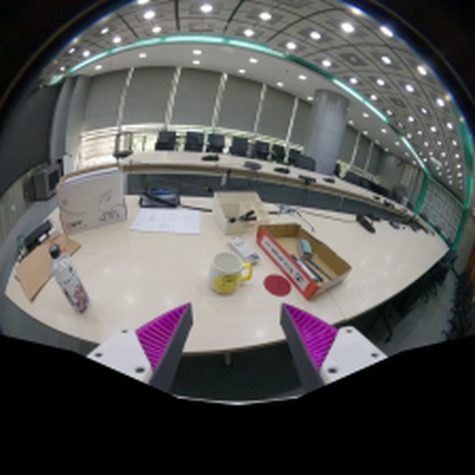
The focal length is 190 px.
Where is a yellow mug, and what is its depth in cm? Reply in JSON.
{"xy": [230, 272], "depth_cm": 45.2}
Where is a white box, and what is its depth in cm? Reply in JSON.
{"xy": [225, 206], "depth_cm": 79.5}
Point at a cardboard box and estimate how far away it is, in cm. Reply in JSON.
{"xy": [278, 251], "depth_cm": 62.8}
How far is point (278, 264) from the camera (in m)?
0.63
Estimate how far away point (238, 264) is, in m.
0.50
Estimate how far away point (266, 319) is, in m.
0.44
